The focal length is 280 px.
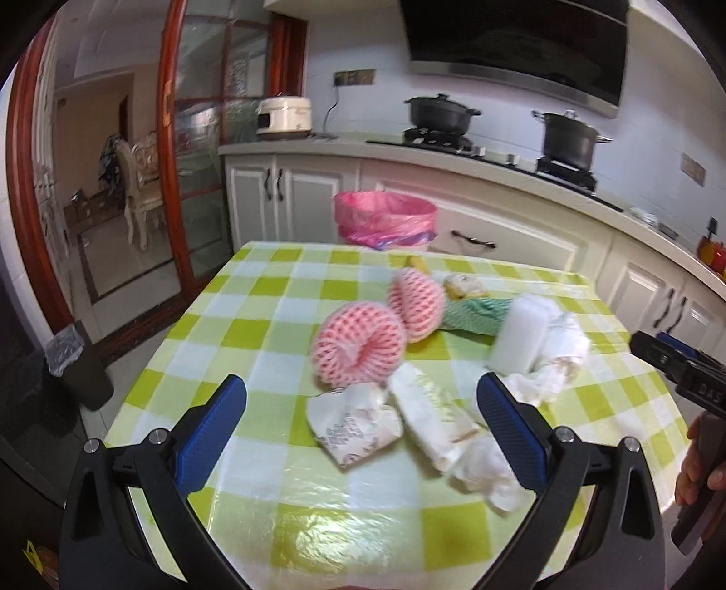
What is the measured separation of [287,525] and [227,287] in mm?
367

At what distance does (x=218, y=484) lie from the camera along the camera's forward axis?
6.88 inches

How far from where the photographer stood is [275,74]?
3.881 feet

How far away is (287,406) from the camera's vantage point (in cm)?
25.4

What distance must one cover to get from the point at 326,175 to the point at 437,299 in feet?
2.323

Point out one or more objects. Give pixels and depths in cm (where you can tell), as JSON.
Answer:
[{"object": "pink liner", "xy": [386, 220], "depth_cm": 55.5}, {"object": "green-checked table", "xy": [254, 317], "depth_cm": 36.4}, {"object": "rice cooker", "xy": [285, 115], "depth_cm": 108.7}, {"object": "dark bin", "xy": [75, 363]}, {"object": "glass sliding door", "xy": [199, 135]}]

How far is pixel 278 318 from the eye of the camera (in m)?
0.365

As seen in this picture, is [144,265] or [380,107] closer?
[380,107]

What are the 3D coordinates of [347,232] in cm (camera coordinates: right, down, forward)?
(-3.1, -14.7, 60.6)

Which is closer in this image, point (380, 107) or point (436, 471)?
point (436, 471)

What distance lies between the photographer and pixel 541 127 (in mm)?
834

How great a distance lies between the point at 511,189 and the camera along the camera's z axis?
0.580 m

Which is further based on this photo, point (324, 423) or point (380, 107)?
point (380, 107)

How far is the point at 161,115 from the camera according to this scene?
805 millimetres

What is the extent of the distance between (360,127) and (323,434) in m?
1.471

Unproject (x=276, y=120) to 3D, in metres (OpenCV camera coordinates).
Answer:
(-0.401, -0.839, 1.084)

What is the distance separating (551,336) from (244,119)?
66.74 inches

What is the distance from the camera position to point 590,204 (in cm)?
46.1
